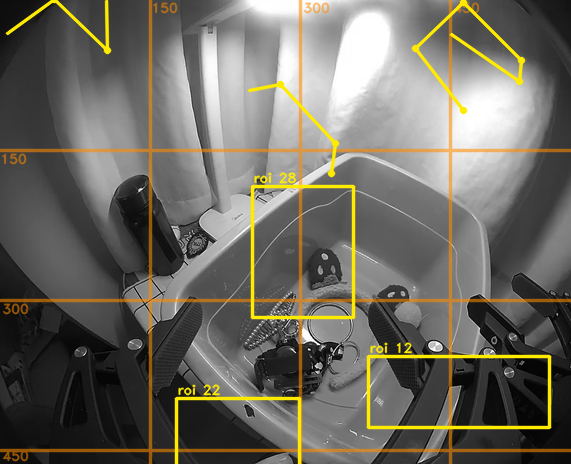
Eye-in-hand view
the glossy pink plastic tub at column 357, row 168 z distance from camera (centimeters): 32.0
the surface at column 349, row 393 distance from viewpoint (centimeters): 24.5
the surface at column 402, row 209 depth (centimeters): 31.7
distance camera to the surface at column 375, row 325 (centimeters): 9.9
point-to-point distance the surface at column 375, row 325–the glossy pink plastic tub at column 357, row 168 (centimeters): 27.8
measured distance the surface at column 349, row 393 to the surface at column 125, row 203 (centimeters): 41.7
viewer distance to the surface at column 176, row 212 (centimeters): 42.2
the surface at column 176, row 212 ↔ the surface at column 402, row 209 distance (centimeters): 43.4
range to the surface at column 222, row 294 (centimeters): 20.5
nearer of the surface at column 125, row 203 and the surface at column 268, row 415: surface at column 268, row 415
